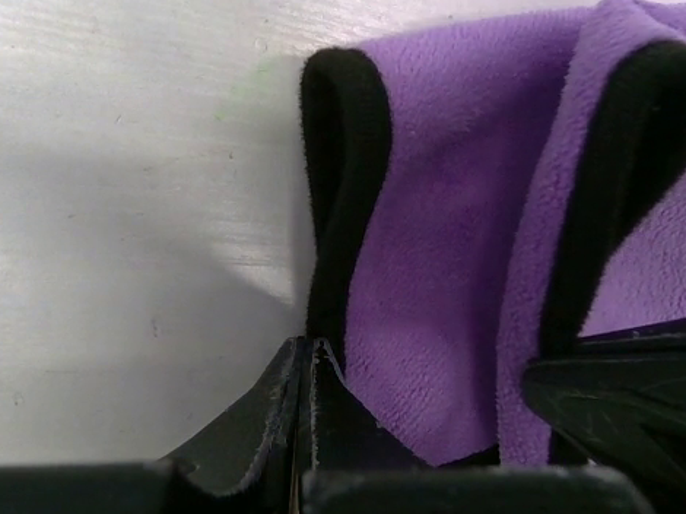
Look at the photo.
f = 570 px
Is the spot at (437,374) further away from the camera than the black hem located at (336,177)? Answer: Yes
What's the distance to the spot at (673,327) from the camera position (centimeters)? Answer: Roughly 10.1 cm
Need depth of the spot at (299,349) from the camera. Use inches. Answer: Roughly 5.2 in
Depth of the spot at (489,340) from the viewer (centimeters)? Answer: Roughly 16.2 cm
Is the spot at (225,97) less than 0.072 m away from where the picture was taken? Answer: No
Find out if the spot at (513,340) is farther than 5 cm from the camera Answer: Yes
